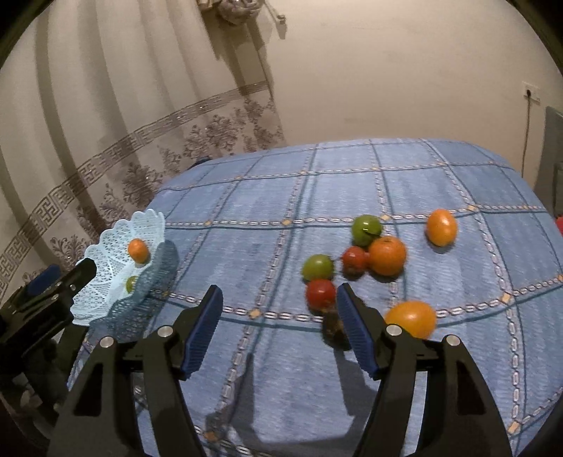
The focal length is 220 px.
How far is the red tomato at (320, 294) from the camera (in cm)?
18.7
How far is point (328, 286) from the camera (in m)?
0.17
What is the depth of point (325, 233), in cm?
24.8
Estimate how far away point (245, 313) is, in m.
0.20
